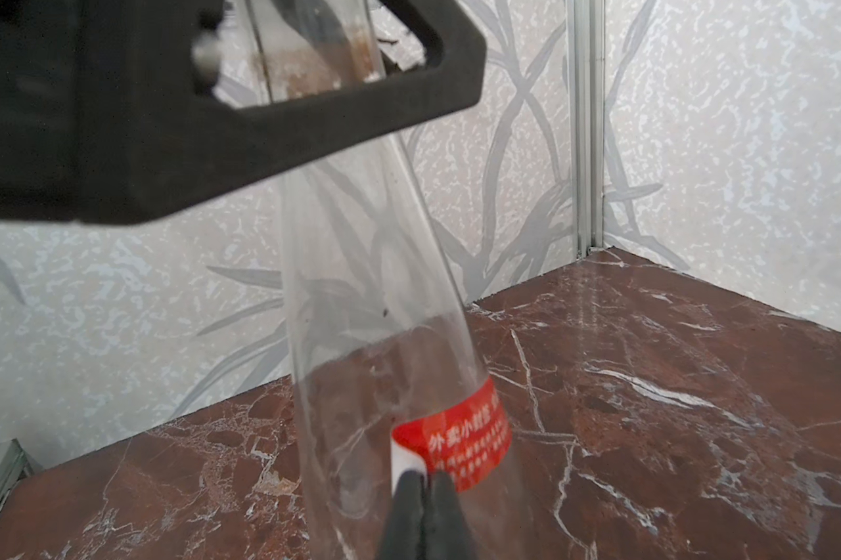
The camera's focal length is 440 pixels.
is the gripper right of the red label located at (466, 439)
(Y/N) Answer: N
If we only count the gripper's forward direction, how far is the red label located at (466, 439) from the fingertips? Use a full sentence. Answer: The gripper's remaining advance to be level with the red label located at (466, 439) is 1.6 cm.
